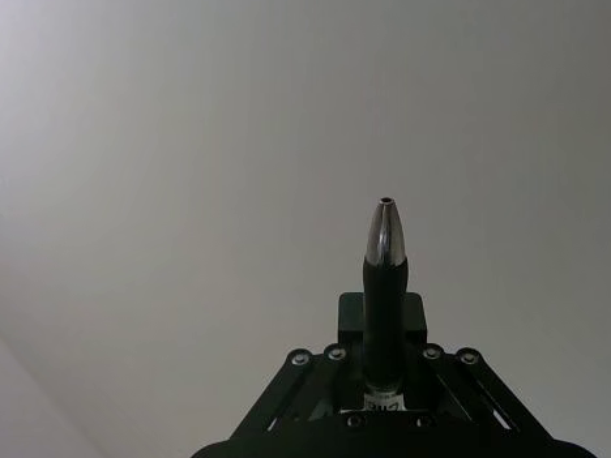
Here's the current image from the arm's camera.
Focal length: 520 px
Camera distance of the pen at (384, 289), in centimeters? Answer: 13.9
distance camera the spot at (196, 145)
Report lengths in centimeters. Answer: 44.3
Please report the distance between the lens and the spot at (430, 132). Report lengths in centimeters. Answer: 32.8
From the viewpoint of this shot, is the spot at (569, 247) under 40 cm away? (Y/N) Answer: Y.
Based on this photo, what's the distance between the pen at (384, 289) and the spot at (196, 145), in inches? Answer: 13.2
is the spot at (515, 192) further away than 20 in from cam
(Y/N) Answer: N.
